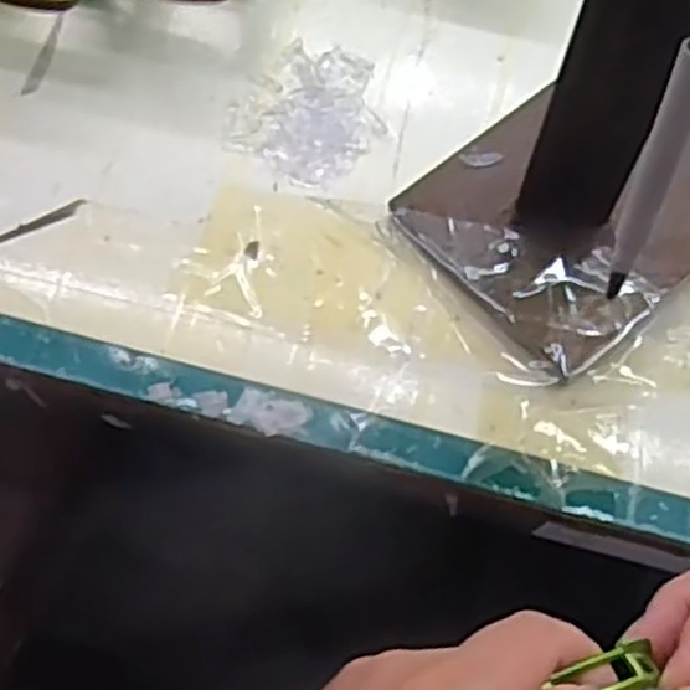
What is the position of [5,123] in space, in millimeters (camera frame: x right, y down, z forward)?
(-140, -92, 390)

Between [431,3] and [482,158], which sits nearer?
[482,158]

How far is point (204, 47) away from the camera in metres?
0.405

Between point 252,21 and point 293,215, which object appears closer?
point 293,215

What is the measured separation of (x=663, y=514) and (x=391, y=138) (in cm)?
18.7

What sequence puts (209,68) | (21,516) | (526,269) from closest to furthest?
1. (526,269)
2. (209,68)
3. (21,516)

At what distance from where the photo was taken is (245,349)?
0.353 meters

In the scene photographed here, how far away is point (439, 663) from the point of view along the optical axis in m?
0.214

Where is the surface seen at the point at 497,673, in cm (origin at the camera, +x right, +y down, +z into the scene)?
(3.6, 7.8, 21.4)

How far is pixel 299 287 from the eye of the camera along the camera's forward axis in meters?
0.363

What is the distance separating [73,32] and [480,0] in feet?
0.592

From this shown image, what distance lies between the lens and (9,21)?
409 millimetres

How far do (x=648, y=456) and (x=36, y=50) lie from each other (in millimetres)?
305

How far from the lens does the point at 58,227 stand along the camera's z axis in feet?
1.217

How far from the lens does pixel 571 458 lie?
0.332 metres

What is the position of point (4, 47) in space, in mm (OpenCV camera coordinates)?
(-146, -127, 405)

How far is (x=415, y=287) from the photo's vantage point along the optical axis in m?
0.361

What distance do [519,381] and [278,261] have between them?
0.348 feet

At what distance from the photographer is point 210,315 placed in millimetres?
357

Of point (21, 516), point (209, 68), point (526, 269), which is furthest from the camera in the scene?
point (21, 516)

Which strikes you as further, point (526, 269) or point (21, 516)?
point (21, 516)

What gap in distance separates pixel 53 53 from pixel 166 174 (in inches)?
3.18

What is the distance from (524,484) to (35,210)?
0.219 meters
